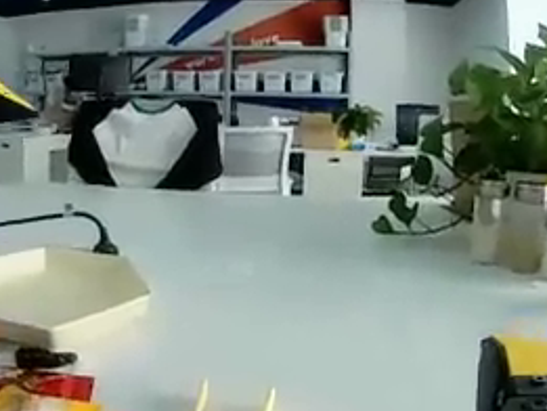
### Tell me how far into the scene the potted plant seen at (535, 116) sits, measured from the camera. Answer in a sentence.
The camera is separated from the potted plant seen at (535, 116) by 548 millimetres.

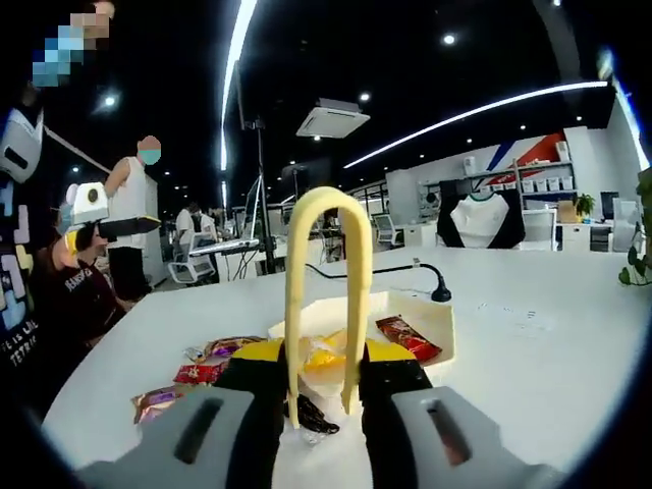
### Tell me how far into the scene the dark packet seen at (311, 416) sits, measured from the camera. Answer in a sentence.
The camera is separated from the dark packet seen at (311, 416) by 123 millimetres.

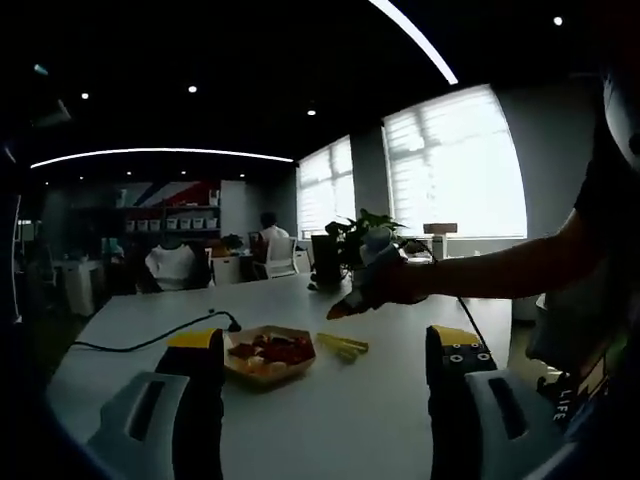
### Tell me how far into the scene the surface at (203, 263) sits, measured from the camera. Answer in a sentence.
The camera is separated from the surface at (203, 263) by 1041 millimetres.

